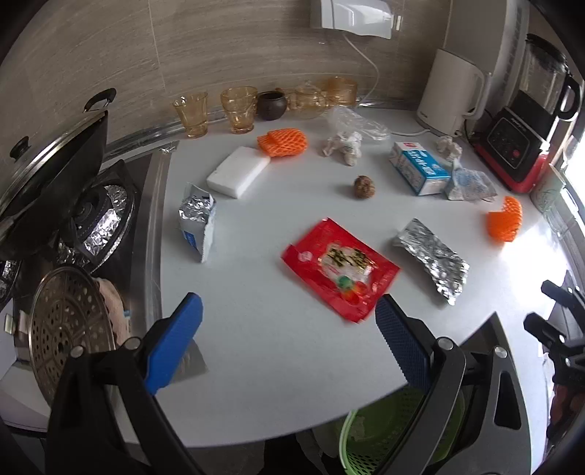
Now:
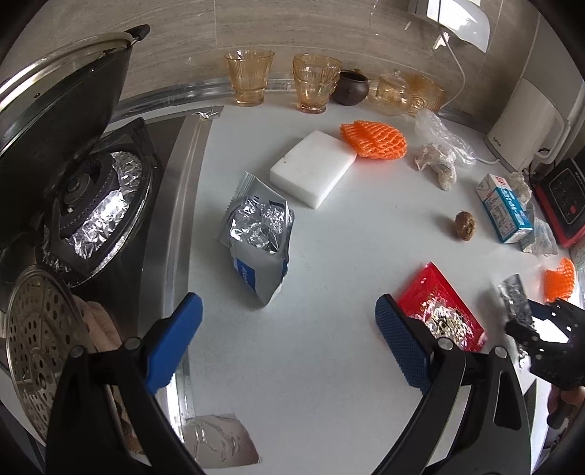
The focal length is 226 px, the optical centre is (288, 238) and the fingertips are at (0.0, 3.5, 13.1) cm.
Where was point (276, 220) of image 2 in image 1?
[207, 208]
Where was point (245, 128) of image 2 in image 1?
[193, 155]
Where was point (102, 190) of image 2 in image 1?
[102, 210]
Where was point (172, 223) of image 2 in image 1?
[148, 231]
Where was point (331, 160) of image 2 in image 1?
[248, 164]
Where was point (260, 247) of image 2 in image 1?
[194, 221]
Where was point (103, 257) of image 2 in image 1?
[106, 252]
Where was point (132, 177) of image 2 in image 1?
[120, 201]
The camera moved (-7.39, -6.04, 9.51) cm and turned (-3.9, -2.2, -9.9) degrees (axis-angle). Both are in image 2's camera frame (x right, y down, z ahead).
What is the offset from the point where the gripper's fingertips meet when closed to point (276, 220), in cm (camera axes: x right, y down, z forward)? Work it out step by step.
Match in image 1: (207, 208)
Lens distortion: too large to triangulate
Depth by eye ≈ 16.3 cm
Right of the camera = (x - centre x) * depth / focal length = (276 - 288) * 16.3 / 226 = -0.9 cm
Down from the camera = (y - centre y) * depth / focal length = (220 - 238) * 16.3 / 226 = -1.3 cm
From the fingertips = (right, down, depth) - fingertips = (-0.9, -1.3, 16.3) - (0.0, 3.5, 13.1) = (-0.9, -4.8, 3.2) cm
Between the fingers? no
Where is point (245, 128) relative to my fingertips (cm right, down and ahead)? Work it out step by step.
Match in image 1: (193, 155)
Lens distortion: too large to triangulate
Depth by eye ≈ 28.3 cm
Right of the camera ≈ -6.0 cm
Down from the camera ≈ -15.3 cm
From the fingertips = (right, down, depth) - fingertips = (-6.0, -15.3, 28.3) - (0.0, 3.5, 13.1) = (-6.0, -18.8, 15.2) cm
Between the fingers? no
